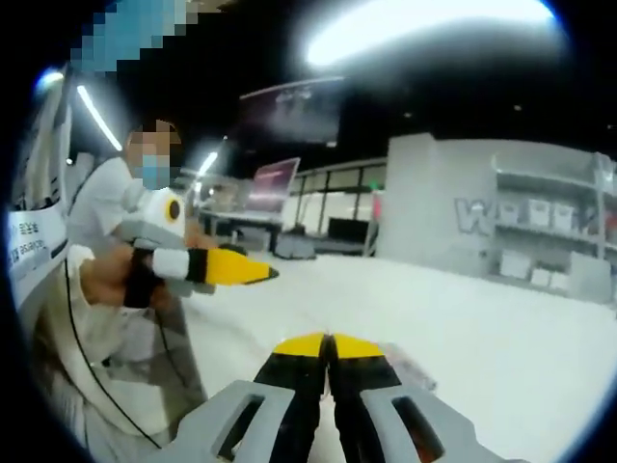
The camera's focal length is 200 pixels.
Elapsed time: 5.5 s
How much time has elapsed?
The elapsed time is 5.5 s.

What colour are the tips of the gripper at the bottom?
Yellow and black

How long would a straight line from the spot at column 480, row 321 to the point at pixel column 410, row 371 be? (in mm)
about 251 millimeters

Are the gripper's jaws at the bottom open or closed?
The jaws look closed, with their tips together.

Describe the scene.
A wide-angle view shows a gripper over a large white surface in a bright indoor room. On the left, a person in light clothing and a face mask holds another gripper-like device. Shelves with white containers stand on the right, and screens are visible in the background.

